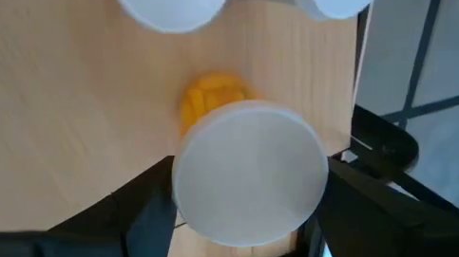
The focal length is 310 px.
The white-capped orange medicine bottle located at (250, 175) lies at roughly 0.086 metres from the camera.
